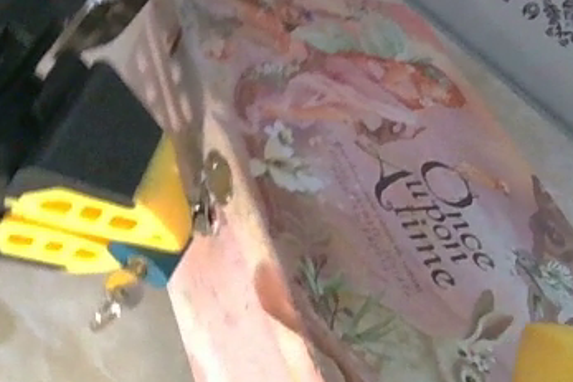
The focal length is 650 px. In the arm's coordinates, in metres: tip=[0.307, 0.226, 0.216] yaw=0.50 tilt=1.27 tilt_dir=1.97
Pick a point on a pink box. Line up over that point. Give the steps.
Pink box: at (380, 255)
Going straight down, the gripper lands: below the picture
Gap right in the picture ≈ 0.086 m
Gap up in the picture ≈ 0.099 m
Picture right, in the arm's axes = (cos(yaw), sin(yaw)) = (cos(0.50), sin(0.50)) = (0.878, 0.479)
Picture up, in the arm's axes = (-sin(yaw), cos(yaw)) = (-0.479, 0.878)
Move = gap right × picture right + gap up × picture up = 0.086 × (0.878, 0.479) + 0.099 × (-0.479, 0.878) = (0.028, 0.128) m
Goal = tip + move = (0.307, 0.226) + (0.028, 0.128) = (0.335, 0.354) m
Distance to move = √(0.028² + 0.128²) = 0.131 m
Lined up already (within 0.02 m)? 0.131 ≥ 0.02, so no
